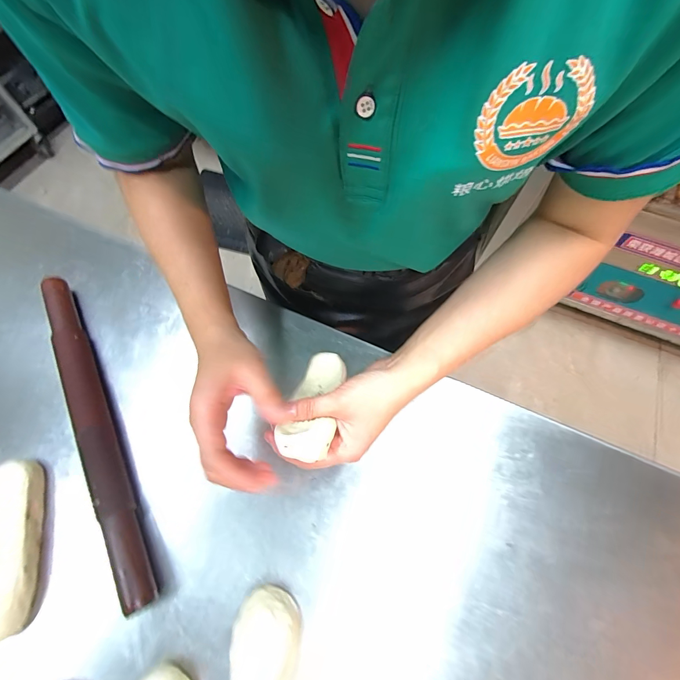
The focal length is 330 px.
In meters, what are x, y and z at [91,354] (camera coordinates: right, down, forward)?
(-0.299, 0.018, 0.400)

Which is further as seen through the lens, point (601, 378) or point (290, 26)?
point (601, 378)

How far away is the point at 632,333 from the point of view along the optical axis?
136.1 centimetres

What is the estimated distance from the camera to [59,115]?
70.98 inches

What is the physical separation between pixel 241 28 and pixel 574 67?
5.87 inches

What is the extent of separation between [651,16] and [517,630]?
431 mm

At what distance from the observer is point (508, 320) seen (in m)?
0.292

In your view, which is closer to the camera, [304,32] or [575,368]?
[304,32]

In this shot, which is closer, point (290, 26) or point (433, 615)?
point (290, 26)

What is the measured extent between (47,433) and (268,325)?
27.5 cm

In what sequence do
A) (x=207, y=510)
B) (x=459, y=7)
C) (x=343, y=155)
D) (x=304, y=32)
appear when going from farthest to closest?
(x=207, y=510), (x=343, y=155), (x=304, y=32), (x=459, y=7)

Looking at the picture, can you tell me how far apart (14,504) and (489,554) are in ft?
1.544

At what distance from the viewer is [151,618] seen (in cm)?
30.7

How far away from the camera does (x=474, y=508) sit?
0.353m

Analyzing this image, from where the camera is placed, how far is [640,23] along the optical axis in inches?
5.45

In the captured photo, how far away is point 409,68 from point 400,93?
10 millimetres

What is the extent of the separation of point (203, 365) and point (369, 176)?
0.656 feet

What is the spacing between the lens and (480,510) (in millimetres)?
351

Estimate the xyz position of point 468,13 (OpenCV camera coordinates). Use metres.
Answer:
(0.054, -0.138, 0.141)

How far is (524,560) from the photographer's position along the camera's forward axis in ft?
1.058

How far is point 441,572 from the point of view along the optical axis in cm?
33.2

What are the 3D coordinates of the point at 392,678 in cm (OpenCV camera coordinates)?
(4.7, 30.3, 29.8)

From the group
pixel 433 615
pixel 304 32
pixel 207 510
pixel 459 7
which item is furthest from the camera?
pixel 207 510
